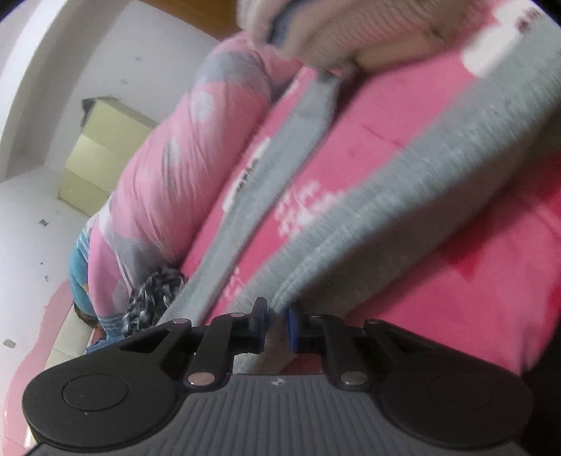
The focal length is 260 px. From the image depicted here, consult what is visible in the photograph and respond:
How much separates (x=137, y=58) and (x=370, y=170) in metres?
2.77

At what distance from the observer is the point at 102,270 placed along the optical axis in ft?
2.33

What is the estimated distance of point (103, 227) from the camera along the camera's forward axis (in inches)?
27.48

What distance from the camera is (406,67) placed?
0.26m

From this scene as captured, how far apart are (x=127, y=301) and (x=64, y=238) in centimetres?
158.7

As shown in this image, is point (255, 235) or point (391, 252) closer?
point (391, 252)

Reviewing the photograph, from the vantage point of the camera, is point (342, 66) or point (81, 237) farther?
point (81, 237)

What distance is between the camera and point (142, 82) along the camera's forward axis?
1.96 meters

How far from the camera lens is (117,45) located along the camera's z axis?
165.5cm

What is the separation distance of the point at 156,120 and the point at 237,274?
2.47 meters

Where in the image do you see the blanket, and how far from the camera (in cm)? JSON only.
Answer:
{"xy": [473, 277], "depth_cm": 11.1}

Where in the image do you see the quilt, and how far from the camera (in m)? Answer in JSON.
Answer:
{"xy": [196, 151], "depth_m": 0.663}

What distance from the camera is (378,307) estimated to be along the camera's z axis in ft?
0.47

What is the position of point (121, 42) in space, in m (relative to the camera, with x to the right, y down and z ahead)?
(-1.562, -1.968, 1.655)

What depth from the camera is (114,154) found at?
1.89 meters

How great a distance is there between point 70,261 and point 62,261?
43.80 inches

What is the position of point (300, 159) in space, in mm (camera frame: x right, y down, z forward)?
(29, -118, 362)

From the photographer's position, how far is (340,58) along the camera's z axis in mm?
328

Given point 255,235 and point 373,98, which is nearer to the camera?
point 373,98
